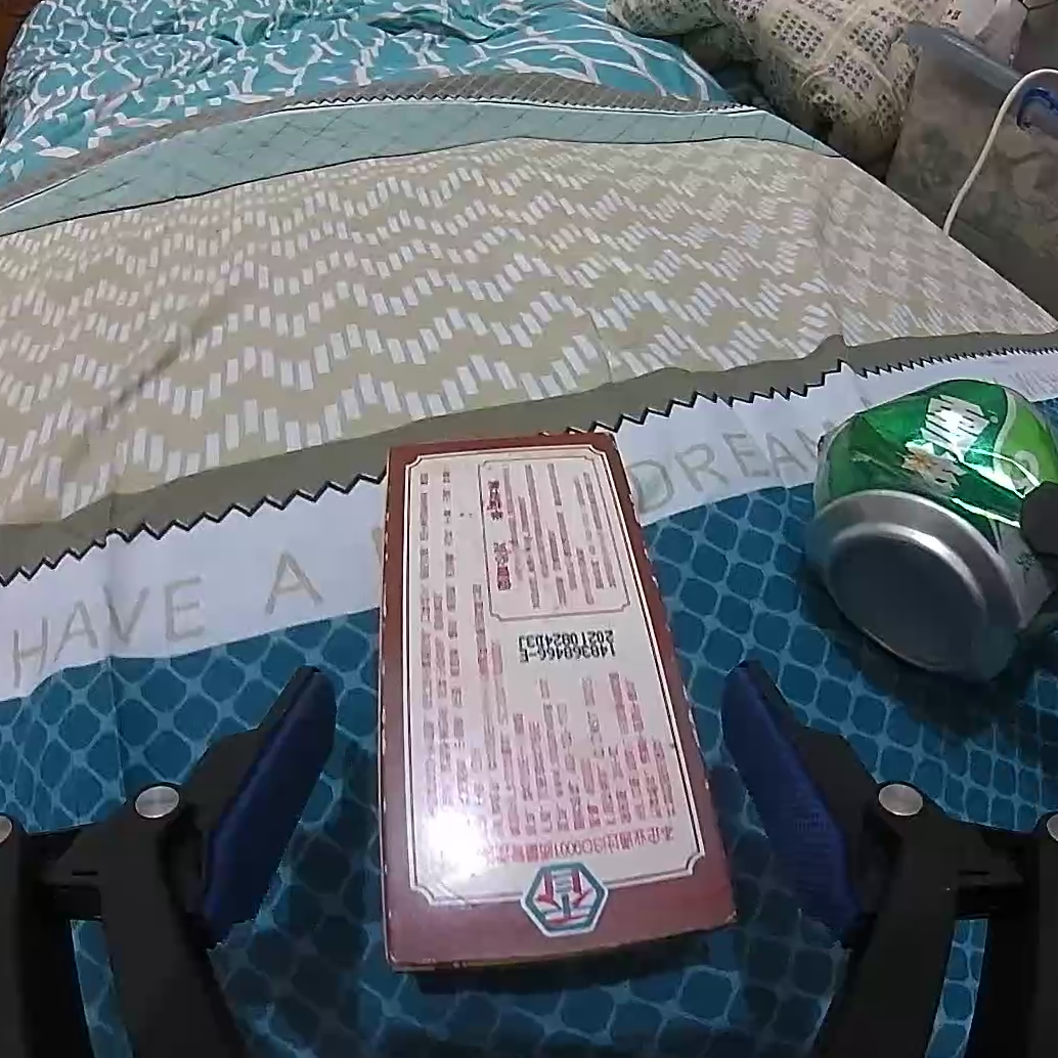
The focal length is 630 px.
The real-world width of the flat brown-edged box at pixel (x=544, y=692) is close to 5.8 cm.
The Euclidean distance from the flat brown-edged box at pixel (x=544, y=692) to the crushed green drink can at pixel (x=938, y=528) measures 9.8 cm.
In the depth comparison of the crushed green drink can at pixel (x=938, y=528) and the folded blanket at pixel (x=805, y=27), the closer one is the crushed green drink can.
